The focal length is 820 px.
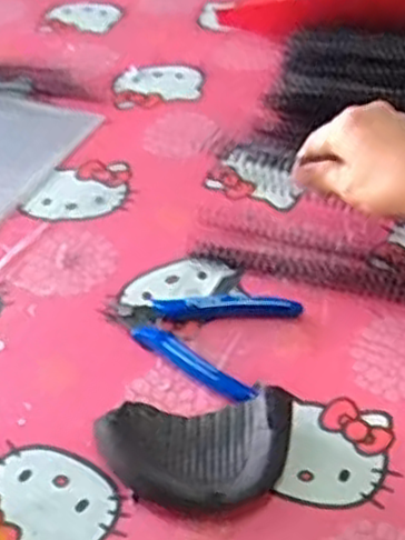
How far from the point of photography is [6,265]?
57.6 centimetres

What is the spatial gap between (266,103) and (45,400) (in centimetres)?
32.6

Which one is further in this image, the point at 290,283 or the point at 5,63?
the point at 5,63

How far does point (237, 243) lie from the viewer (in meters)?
0.565

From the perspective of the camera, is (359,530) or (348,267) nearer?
(359,530)

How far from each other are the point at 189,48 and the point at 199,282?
33.1 cm

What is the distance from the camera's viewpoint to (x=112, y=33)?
2.739 ft

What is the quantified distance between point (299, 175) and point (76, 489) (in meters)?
0.250

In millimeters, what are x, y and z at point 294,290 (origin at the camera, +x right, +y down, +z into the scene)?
(60, 14, 534)

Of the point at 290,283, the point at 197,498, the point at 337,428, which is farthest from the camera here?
the point at 290,283

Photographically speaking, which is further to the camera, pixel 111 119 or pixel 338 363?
pixel 111 119

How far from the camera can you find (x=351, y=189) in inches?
19.28

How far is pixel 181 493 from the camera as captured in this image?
0.404m

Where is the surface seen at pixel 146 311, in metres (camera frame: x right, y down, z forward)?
(-0.036, 0.027, 0.526)

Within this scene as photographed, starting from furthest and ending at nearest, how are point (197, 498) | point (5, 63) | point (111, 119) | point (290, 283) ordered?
1. point (5, 63)
2. point (111, 119)
3. point (290, 283)
4. point (197, 498)

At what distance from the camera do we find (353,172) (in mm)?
486

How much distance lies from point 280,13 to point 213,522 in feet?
1.763

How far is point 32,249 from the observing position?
1.927 feet

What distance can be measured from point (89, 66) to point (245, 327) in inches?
14.54

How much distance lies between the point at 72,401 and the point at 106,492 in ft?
0.229

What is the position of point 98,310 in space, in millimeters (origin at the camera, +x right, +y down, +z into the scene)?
(-67, 27, 535)

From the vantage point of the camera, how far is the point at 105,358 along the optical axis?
1.657ft

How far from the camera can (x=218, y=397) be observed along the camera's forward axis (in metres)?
0.470
